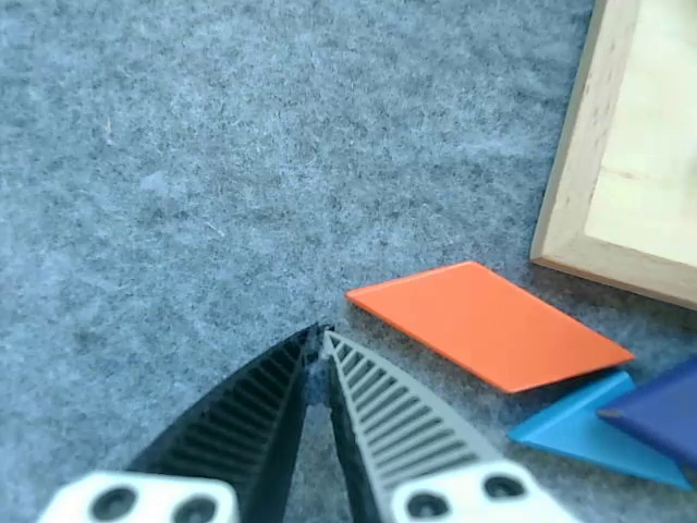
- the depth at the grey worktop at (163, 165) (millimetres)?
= 134
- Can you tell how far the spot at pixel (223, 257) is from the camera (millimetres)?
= 133
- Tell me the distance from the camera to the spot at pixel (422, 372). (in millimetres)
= 131
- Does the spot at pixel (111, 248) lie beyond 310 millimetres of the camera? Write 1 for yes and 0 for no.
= 0
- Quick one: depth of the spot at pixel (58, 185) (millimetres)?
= 133
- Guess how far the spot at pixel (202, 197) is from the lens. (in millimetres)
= 134
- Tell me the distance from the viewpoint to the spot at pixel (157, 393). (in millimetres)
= 129
